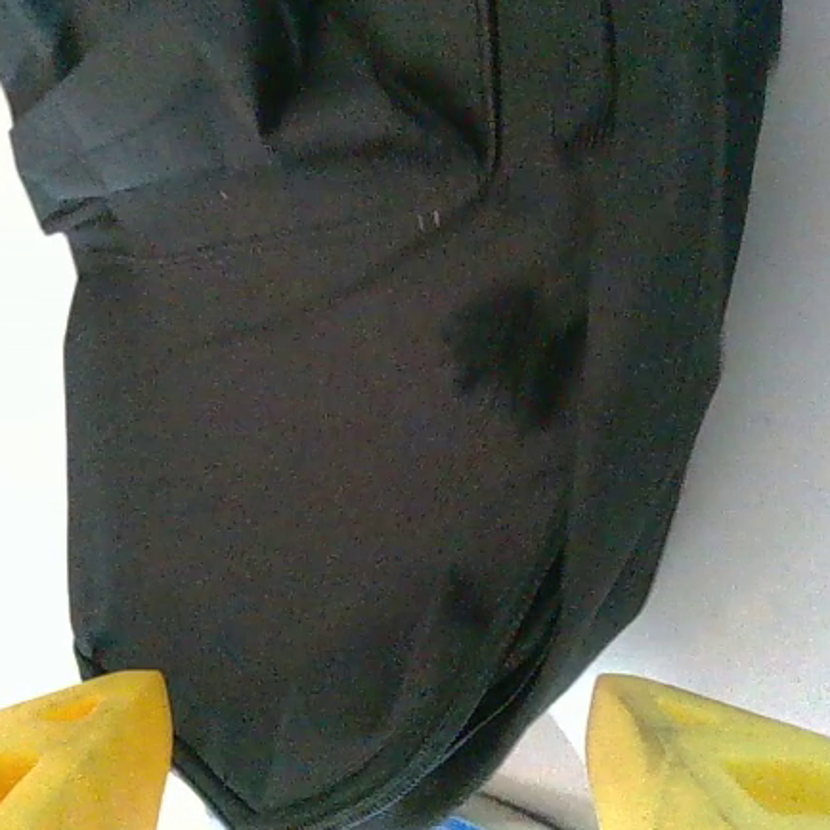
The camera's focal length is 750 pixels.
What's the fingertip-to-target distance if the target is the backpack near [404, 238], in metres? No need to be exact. 0.12 metres
